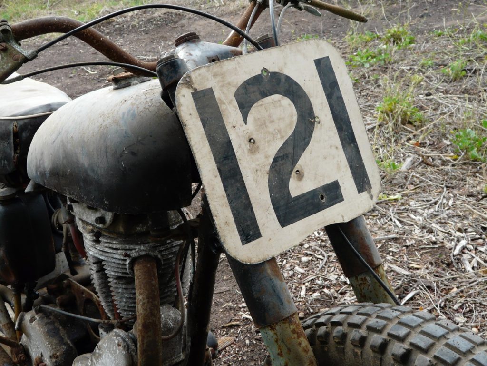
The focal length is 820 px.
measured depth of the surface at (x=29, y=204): 1.62 m
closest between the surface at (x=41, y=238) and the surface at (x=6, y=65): the surface at (x=6, y=65)
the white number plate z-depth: 1.13 m
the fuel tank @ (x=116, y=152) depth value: 1.20 m
